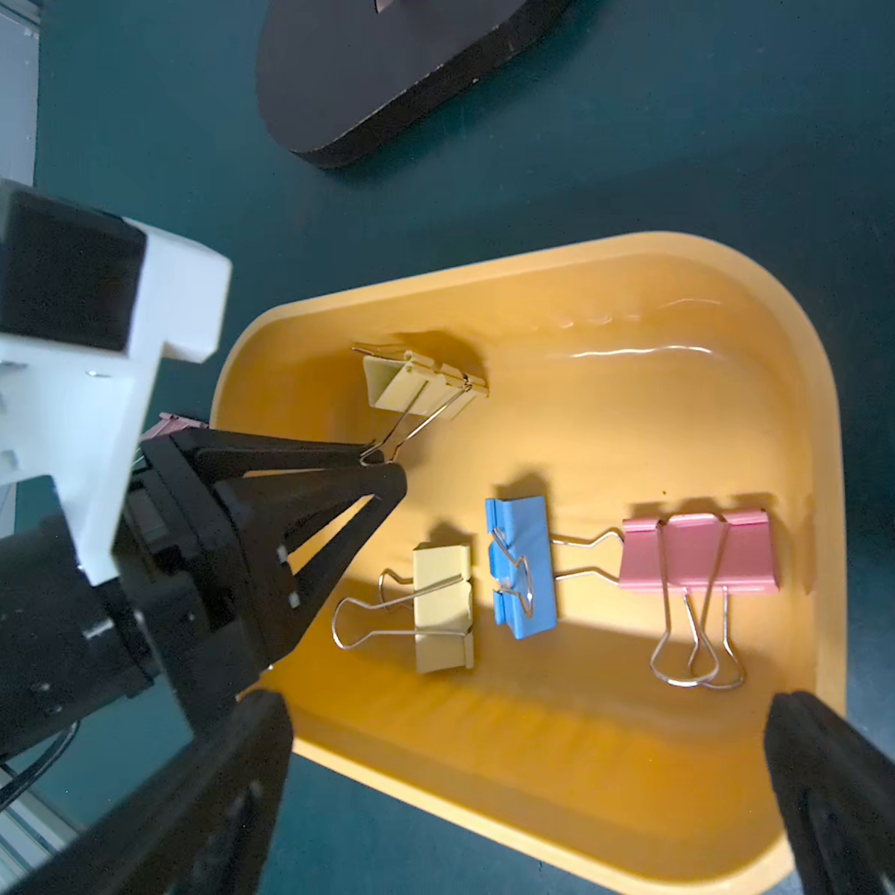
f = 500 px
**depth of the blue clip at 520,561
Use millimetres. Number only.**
212

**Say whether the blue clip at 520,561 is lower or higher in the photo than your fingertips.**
higher

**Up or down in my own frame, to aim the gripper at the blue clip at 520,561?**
down

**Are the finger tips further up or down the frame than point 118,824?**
up

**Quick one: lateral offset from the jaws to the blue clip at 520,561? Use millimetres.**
right: 2

